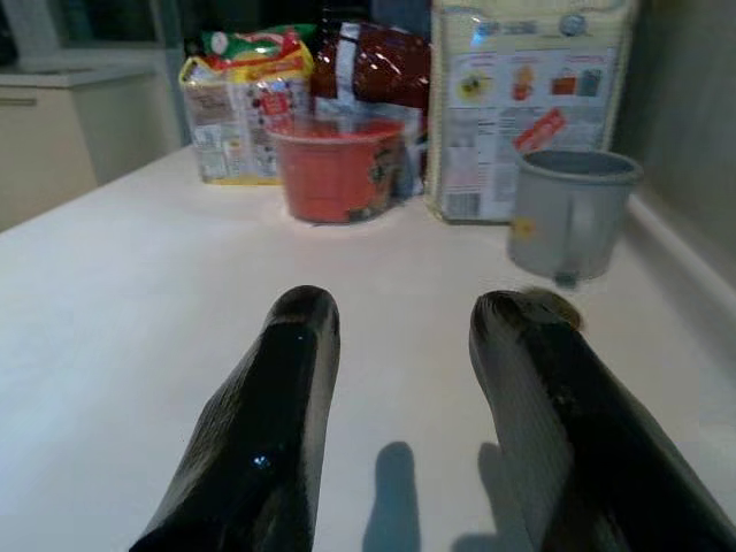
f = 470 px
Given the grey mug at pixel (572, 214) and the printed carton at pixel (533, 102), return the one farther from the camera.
the printed carton
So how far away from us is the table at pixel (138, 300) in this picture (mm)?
323 mm
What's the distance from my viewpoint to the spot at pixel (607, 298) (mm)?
311 mm
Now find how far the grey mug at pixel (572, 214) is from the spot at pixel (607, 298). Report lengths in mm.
62 mm
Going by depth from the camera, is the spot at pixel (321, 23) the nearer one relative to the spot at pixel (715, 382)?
no
